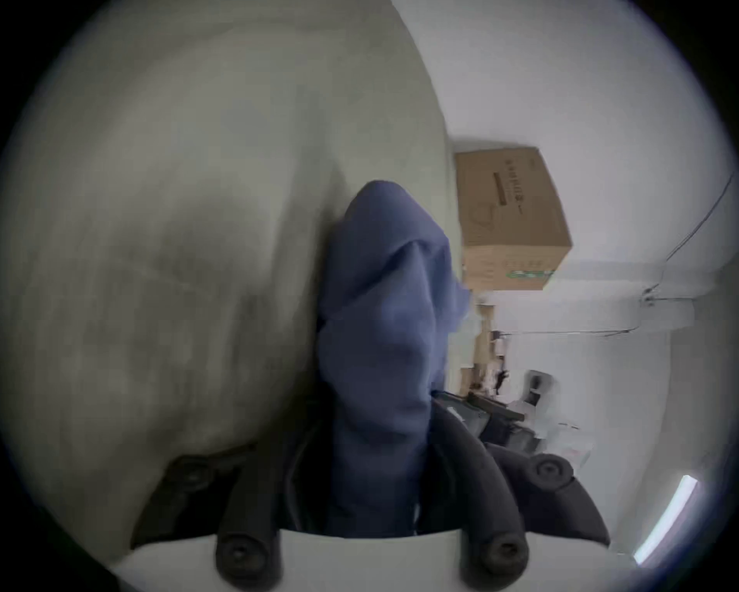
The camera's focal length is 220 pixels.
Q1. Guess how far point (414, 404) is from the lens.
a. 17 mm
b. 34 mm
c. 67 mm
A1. c

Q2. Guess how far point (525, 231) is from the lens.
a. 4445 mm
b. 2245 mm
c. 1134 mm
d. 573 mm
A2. d

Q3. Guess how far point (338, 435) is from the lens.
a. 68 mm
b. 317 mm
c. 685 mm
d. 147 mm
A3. a

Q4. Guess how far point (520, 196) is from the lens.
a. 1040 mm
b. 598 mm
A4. b

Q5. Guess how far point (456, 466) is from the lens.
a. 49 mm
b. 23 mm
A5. a

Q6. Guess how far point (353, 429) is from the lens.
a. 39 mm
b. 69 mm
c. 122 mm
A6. b

